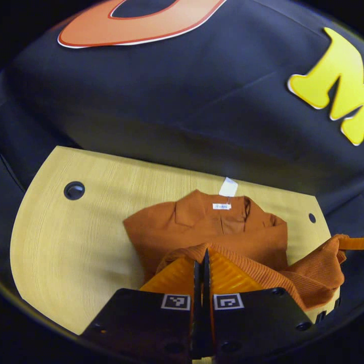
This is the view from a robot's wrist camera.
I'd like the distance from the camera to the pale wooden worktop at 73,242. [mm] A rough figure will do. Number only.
313
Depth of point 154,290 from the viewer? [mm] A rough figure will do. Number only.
76
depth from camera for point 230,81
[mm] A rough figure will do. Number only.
220
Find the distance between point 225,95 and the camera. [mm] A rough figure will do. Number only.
242
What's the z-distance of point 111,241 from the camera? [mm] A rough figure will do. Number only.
353
